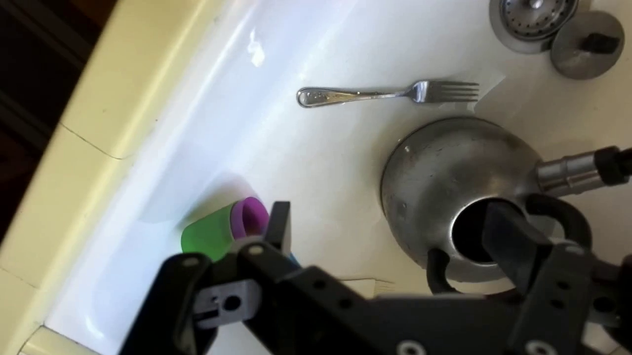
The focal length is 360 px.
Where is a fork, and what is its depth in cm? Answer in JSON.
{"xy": [356, 95], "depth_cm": 44.3}
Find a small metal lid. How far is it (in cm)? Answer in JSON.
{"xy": [587, 47], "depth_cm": 39.7}
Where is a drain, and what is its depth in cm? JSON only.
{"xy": [535, 15], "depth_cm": 41.4}
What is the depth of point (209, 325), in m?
0.112
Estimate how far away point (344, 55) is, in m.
0.429
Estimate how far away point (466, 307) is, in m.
0.093
